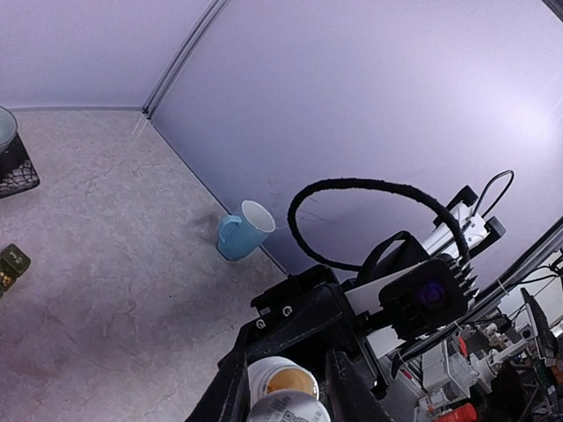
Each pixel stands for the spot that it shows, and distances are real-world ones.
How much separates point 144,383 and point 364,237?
0.559 metres

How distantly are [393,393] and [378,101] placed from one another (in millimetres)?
693

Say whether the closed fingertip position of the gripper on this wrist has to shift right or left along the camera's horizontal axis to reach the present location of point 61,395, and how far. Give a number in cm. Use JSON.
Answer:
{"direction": "left", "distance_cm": 25.4}

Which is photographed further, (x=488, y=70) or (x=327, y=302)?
(x=488, y=70)

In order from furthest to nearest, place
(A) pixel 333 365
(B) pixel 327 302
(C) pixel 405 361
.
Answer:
(C) pixel 405 361 → (B) pixel 327 302 → (A) pixel 333 365

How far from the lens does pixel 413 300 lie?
0.488 feet

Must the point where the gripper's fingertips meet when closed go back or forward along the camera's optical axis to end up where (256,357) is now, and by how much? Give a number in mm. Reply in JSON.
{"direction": "forward", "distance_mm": 37}

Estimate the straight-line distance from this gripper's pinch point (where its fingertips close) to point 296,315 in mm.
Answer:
61

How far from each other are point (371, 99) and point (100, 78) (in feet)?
2.151

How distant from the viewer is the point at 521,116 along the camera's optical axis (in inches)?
20.23

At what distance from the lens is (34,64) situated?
0.448m

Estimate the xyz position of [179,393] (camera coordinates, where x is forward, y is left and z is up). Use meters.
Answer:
(0.357, 0.139, -0.247)

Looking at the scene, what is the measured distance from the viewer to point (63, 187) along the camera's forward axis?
0.451 m

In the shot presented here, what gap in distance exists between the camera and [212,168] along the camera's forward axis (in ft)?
2.768

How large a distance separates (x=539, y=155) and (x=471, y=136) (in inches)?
6.84

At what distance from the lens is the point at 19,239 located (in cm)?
33.2

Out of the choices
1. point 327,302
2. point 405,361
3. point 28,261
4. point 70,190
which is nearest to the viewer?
point 327,302

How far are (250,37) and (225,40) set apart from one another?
7.6 cm

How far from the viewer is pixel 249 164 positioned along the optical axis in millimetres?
797

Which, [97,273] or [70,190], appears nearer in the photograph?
[97,273]

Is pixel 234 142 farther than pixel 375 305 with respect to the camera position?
Yes

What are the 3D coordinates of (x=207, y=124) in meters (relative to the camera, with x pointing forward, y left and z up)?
(0.821, 0.208, 0.240)

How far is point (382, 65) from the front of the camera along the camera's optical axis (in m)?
0.613

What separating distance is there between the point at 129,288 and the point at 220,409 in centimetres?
42.8

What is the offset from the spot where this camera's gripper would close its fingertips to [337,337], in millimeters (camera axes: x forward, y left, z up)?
(72, -30, -21)

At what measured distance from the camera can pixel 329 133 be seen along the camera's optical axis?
0.698 metres

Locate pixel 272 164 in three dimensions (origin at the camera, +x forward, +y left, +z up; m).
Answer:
(0.771, 0.026, 0.116)
